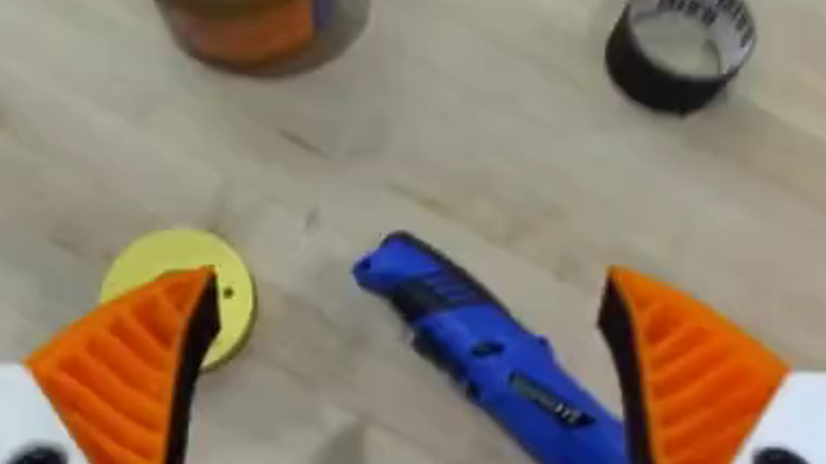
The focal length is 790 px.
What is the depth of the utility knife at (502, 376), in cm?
45.0
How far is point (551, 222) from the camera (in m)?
0.516
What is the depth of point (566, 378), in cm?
44.6
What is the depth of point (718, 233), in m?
0.520
